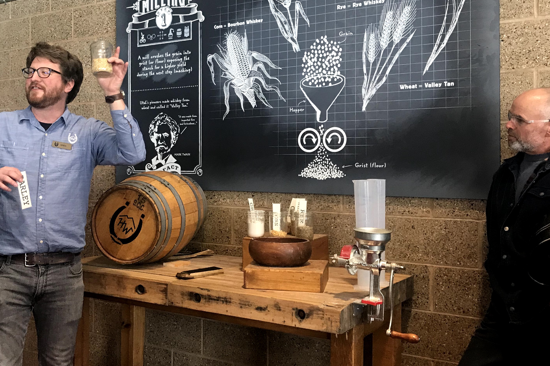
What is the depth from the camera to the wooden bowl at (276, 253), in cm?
237.3
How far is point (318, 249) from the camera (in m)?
2.750
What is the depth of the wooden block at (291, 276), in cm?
231.6
